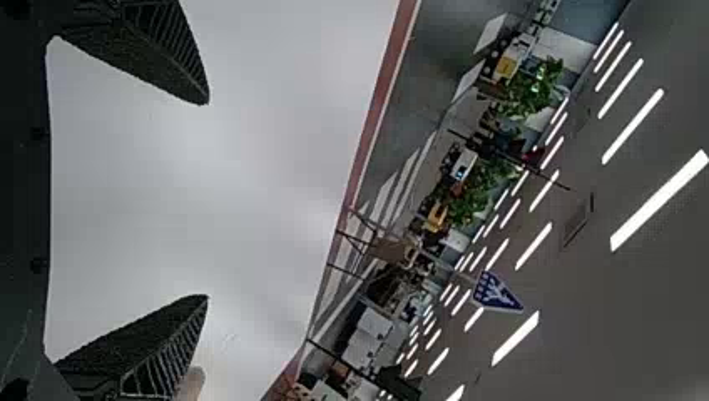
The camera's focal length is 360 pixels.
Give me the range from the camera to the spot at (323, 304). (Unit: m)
I'd say 5.23 meters.
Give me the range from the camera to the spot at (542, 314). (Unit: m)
I'd say 4.92 meters.
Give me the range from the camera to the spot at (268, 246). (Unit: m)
I'd say 0.50 meters.
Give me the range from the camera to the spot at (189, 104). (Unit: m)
I'd say 0.25 meters.
